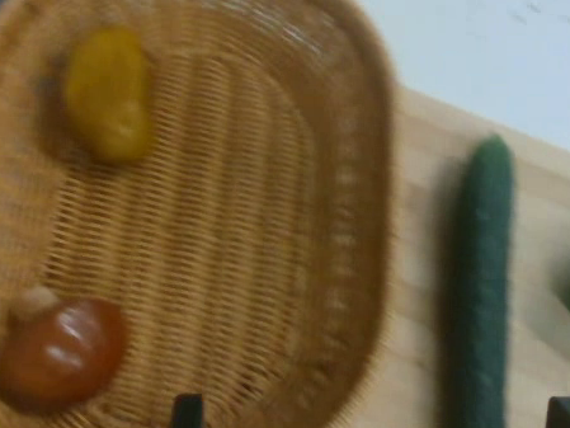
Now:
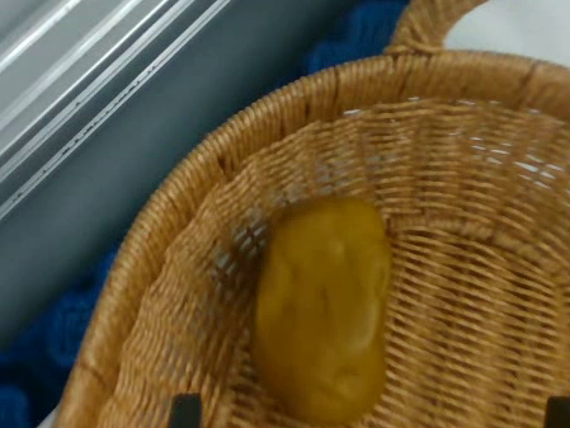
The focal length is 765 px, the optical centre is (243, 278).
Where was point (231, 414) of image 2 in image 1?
[67, 176]
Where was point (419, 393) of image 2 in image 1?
[181, 149]
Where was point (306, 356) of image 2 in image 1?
[99, 114]
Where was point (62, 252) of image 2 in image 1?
out of view
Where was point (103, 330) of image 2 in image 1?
out of view
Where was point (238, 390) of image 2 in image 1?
[69, 162]
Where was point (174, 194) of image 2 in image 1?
[3, 24]
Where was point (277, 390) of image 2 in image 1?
[86, 143]
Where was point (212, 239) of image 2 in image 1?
[36, 64]
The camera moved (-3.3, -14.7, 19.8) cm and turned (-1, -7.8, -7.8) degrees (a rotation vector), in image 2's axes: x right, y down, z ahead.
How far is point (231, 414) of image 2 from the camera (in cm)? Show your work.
Same point in image 1: (67, 176)
Lens distortion: small
Without the rotation = (67, 176) rotated by (1, 7.8, 7.8) degrees = (189, 149)
Disparity in y = 149 - 414 = -265 px
Pixels from centre = 149 - 278 = -129 px
Depth = (focal length * move down - pixels from centre * move ahead) / disparity = (765 * (-14.7) - (-129) * 19.8) / (-265) = (-11245.5 - (-2554.2)) / (-265) = -8691.3 / (-265) = 32.8 cm
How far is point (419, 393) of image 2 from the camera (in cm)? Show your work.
Same point in image 1: (181, 149)
Lens distortion: small
Without the rotation = (181, 149) rotated by (1, 7.8, 7.8) degrees = (304, 135)
Disparity in y = 135 - 393 = -258 px
Pixels from centre = 135 - 278 = -143 px
Depth = (focal length * move down - pixels from centre * move ahead) / disparity = (765 * (-14.7) - (-143) * 19.8) / (-258) = (-11245.5 - (-2831.4)) / (-258) = -8414.1 / (-258) = 32.6 cm
